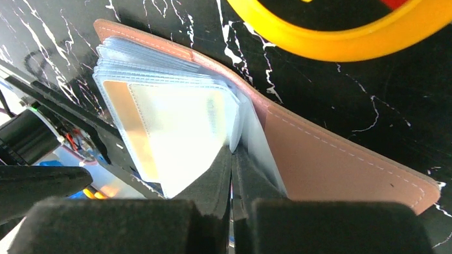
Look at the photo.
In the left-right direction, the round yellow tape measure at 342,8 is displaced from the claw by 2 centimetres right.
